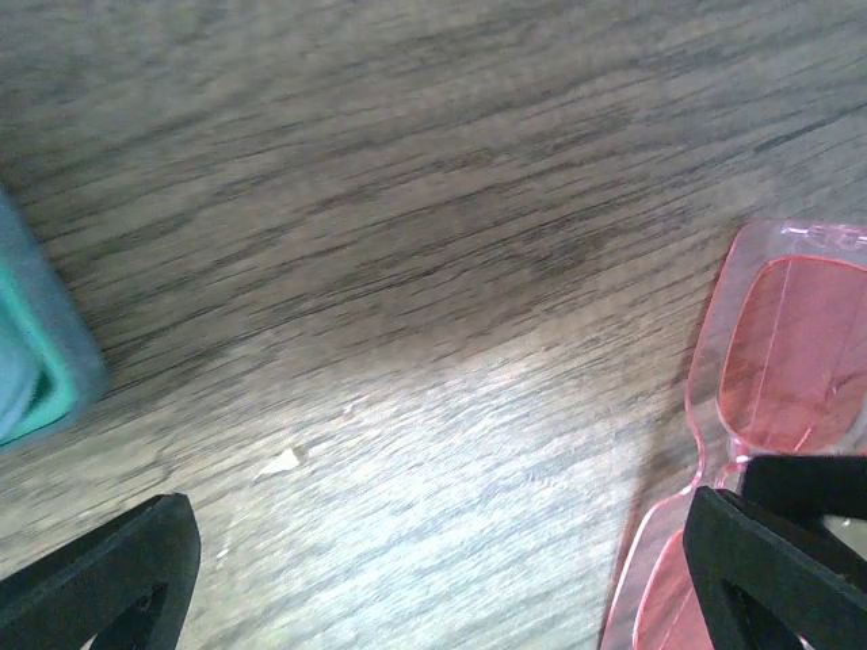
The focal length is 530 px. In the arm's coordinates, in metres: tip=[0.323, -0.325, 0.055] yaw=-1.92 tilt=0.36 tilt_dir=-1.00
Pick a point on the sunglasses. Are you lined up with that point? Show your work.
Sunglasses: pixel (786, 352)
Going straight down, the gripper lands at: (403, 436)
Offset right in the picture ≈ 0.118 m
Offset up in the picture ≈ 0.015 m
Picture right, in the arm's axes = (cos(yaw), sin(yaw)) = (cos(-1.92), sin(-1.92)) = (-0.342, -0.940)
Picture up, in the arm's axes = (-sin(yaw), cos(yaw)) = (0.940, -0.342)
Move = offset right × picture right + offset up × picture up = 0.118 × (-0.342, -0.940) + 0.015 × (0.940, -0.342) = (-0.026, -0.116) m
New position = tip + move = (0.323, -0.325) + (-0.026, -0.116) = (0.297, -0.441) m
Distance to move = √((-0.026)² + (-0.116)²) = 0.119 m
Lined up (within 0.02 m)? 0.119 ≥ 0.02, so no
